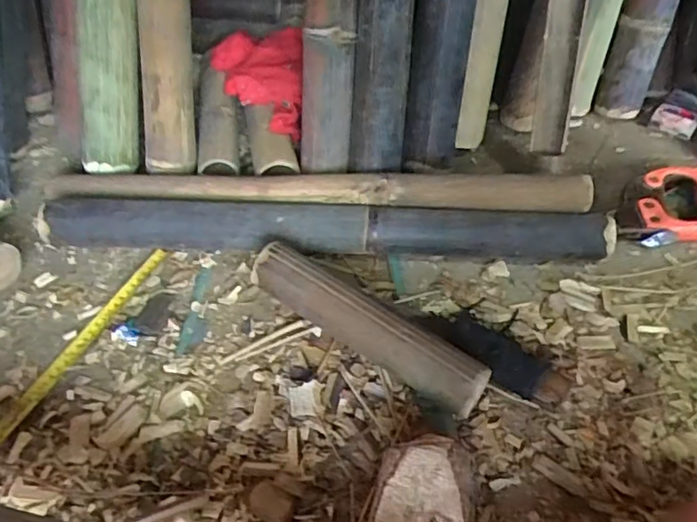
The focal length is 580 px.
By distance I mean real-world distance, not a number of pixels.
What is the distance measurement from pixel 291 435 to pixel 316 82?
39.9 cm

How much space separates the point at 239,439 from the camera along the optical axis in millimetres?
537

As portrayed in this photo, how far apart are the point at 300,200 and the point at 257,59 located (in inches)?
10.39

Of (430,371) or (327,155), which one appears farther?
(327,155)

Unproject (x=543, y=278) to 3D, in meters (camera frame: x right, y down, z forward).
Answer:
(0.223, 0.020, 0.661)

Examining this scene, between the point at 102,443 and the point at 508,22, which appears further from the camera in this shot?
the point at 508,22

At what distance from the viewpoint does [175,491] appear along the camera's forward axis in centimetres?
50.4

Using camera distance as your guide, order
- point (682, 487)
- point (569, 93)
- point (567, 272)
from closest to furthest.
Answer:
1. point (682, 487)
2. point (567, 272)
3. point (569, 93)

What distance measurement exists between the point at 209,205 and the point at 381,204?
0.199 metres

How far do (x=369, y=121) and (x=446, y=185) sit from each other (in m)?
0.115

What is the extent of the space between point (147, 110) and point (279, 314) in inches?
12.61

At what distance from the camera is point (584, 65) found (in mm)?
792

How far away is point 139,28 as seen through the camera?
68.0cm

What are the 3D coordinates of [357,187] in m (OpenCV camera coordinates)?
(0.011, -0.085, 0.668)

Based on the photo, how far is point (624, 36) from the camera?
2.607 feet

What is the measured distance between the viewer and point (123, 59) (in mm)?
697

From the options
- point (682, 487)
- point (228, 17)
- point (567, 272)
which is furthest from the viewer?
point (228, 17)

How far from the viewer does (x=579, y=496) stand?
502 mm

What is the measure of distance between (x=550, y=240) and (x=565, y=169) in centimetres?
17.2

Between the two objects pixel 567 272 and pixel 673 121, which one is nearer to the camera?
pixel 567 272

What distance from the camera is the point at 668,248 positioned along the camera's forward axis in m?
0.685

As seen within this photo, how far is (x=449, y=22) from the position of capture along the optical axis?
2.176 ft

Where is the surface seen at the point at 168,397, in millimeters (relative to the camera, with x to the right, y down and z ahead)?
(-175, 132, 559)
